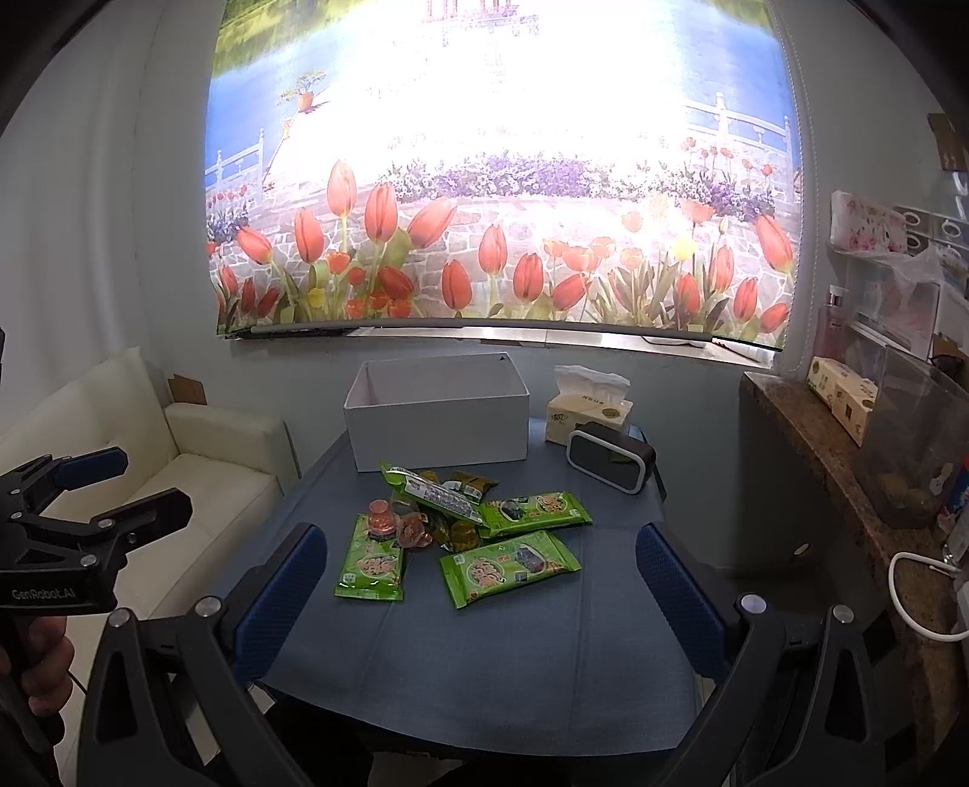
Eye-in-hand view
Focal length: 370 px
To pick up the white box at (442, 411), how wide is it across, in centimetres? -> 28.3
What's the as-the-crow-flies distance from the cream tissue pack at (590, 395) to the green packet at (489, 569), in centimetres? -> 35.3
Need the closer of the white box at (442, 411) and the green packet at (489, 569) to the camera. -> green packet
